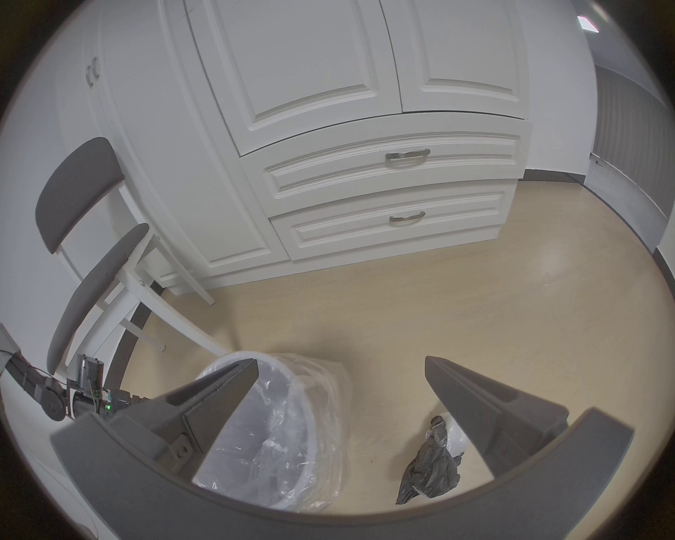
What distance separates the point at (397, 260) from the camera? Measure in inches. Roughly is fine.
Depth: 25 inches.
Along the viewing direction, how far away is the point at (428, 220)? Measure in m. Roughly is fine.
The depth is 0.52 metres.
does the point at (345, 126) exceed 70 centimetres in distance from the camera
Nope.
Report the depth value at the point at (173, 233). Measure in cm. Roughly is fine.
It's 52 centimetres away.
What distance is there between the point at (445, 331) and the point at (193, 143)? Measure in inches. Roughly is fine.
My estimate is 32 inches.
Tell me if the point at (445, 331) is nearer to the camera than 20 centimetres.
Nope.
